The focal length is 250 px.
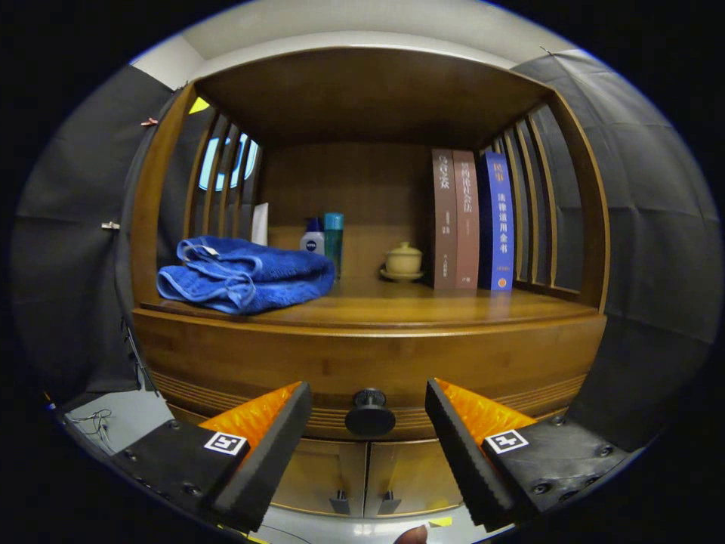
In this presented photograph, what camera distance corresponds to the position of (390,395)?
186 mm

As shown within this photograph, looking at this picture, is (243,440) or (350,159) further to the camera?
(350,159)

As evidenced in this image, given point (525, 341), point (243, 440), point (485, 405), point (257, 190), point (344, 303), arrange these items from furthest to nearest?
point (257, 190) > point (344, 303) > point (525, 341) > point (485, 405) > point (243, 440)

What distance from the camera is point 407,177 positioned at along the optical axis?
53.2cm

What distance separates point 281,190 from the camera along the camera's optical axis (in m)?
0.54

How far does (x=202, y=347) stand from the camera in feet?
0.62

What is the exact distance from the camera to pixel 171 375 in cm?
19.3

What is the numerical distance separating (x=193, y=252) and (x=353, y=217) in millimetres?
361

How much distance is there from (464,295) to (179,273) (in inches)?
14.72

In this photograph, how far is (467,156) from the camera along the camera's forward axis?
355 millimetres

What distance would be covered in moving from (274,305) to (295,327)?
0.05 meters

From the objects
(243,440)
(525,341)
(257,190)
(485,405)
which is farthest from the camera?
(257,190)

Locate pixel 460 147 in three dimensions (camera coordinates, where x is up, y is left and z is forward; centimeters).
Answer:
(35.9, -23.9, 50.8)

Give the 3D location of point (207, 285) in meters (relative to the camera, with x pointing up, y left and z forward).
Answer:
(-0.014, 0.158, 0.215)

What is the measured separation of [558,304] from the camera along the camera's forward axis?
0.769ft

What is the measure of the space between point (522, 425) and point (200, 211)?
1.580 ft

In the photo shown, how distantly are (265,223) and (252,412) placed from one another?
441 mm

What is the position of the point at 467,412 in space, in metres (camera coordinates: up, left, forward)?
(-0.076, -0.049, 0.091)

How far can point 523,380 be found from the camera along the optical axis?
0.18 m

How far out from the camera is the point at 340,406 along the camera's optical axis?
18.7 centimetres

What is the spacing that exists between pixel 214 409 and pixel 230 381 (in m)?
0.05

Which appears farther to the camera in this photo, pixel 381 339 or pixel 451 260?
pixel 451 260

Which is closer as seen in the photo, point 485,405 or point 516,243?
point 485,405
